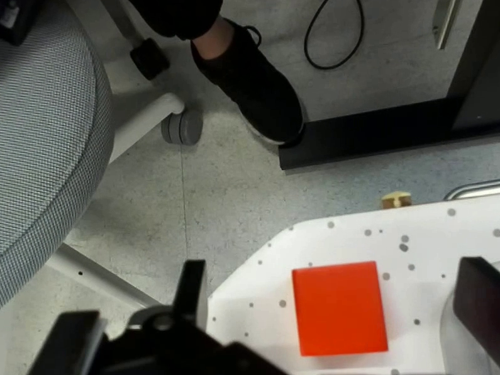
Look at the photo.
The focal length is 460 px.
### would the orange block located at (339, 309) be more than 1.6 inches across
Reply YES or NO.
NO

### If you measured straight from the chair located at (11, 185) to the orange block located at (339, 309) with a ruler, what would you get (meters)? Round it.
approximately 0.30 meters

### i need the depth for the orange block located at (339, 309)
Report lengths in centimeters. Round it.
approximately 16 centimeters

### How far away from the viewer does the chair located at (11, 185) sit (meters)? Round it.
approximately 0.36 meters

